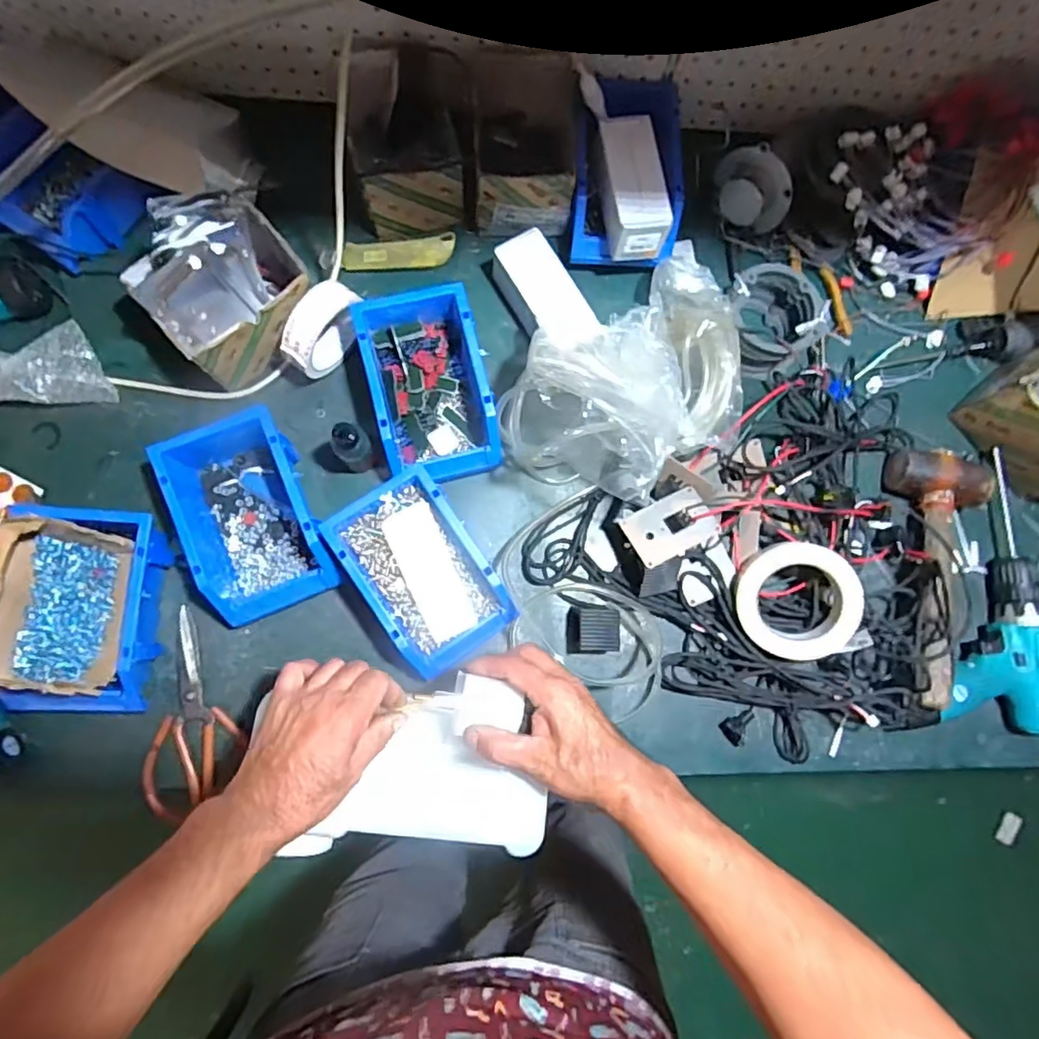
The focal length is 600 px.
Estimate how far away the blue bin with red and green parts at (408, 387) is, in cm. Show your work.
Opposite edges: (406, 292), (451, 480)
True size ~ 20.1 cm
Size in pixels = sqrt((451 - 406)**2 + (480 - 292)**2) = 193 px
Distance from the camera = focal length * true size / size in pixels = 600 * 20.1 / 193 = 62.5 cm
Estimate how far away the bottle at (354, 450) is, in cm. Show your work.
Opposite edges: (335, 424), (368, 470)
True size ~ 5.7 cm
Size in pixels = sqrt((368 - 335)**2 + (470 - 424)**2) = 57 px
Distance from the camera = focal length * true size / size in pixels = 600 * 5.7 / 57 = 60.0 cm
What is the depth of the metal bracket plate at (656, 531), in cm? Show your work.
Opposite edges: (631, 547), (709, 509)
True size ~ 8.9 cm
Size in pixels = sqrt((709 - 631)**2 + (547 - 509)**2) = 87 px
Distance from the camera = focal length * true size / size in pixels = 600 * 8.9 / 87 = 61.4 cm
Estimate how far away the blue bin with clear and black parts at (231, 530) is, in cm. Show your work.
Opposite edges: (209, 425), (279, 611)
True size ~ 19.8 cm
Size in pixels = sqrt((279 - 209)**2 + (611 - 425)**2) = 199 px
Distance from the camera = focal length * true size / size in pixels = 600 * 19.8 / 199 = 59.7 cm
